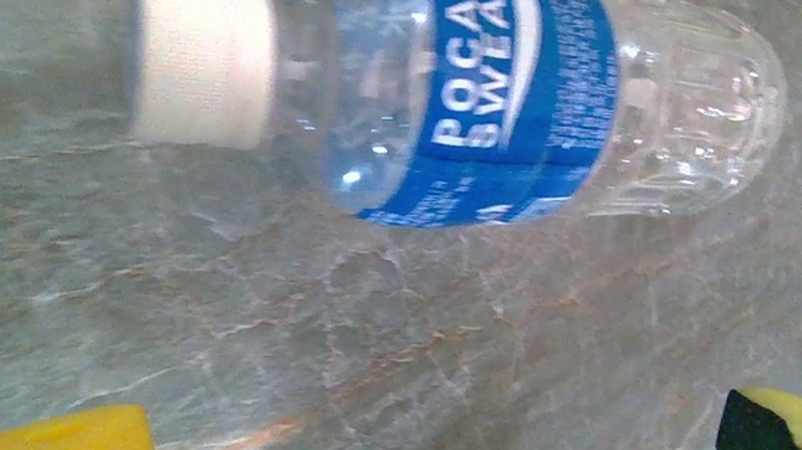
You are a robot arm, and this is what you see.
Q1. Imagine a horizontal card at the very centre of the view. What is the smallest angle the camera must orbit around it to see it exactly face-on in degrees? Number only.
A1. 32

